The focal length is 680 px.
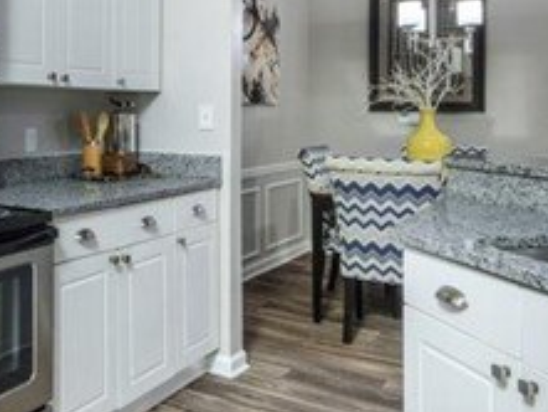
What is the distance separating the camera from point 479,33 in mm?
6278

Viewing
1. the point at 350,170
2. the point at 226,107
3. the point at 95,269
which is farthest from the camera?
the point at 350,170

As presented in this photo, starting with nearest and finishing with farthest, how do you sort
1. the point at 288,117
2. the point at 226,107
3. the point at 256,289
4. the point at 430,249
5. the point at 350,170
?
the point at 430,249
the point at 226,107
the point at 350,170
the point at 256,289
the point at 288,117

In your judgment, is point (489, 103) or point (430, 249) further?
point (489, 103)

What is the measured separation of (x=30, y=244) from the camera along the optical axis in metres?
1.94

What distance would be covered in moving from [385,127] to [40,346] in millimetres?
4928

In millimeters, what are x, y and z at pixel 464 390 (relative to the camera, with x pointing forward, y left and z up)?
(1768, -417, -431)

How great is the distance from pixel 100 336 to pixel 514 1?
16.4 feet

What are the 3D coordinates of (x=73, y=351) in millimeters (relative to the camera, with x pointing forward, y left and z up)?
(2232, 678, -495)

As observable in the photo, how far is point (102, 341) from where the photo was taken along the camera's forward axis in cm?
239

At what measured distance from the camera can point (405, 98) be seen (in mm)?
6224

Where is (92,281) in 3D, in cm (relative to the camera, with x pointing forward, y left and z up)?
(232, 63, -27)

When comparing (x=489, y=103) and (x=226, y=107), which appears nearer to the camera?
(x=226, y=107)

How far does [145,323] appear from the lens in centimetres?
265

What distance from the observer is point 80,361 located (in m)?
2.27

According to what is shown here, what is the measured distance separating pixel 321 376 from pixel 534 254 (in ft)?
5.47

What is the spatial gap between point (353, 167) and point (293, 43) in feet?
9.29

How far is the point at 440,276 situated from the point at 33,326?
113 cm

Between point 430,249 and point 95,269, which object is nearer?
point 430,249

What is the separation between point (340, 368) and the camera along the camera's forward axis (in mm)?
3568

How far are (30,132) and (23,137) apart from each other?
49 mm

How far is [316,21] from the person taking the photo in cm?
670

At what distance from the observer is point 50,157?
2956mm
